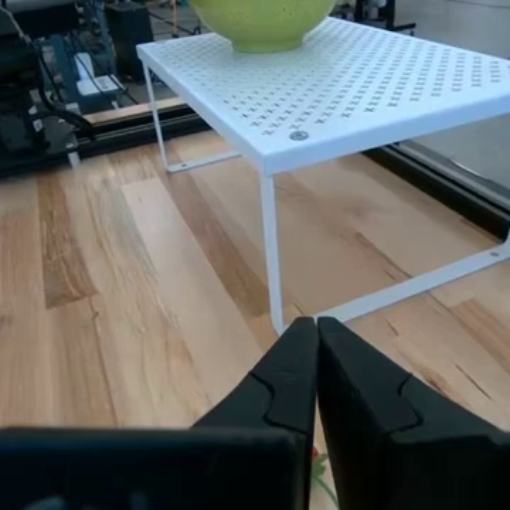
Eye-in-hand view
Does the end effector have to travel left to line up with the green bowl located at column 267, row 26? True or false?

True.

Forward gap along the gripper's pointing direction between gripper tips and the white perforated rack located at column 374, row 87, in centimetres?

22.3cm.

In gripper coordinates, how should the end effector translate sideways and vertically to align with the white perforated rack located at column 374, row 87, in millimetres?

55mm to the right, 54mm up.

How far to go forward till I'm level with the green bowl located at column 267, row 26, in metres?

0.315m.

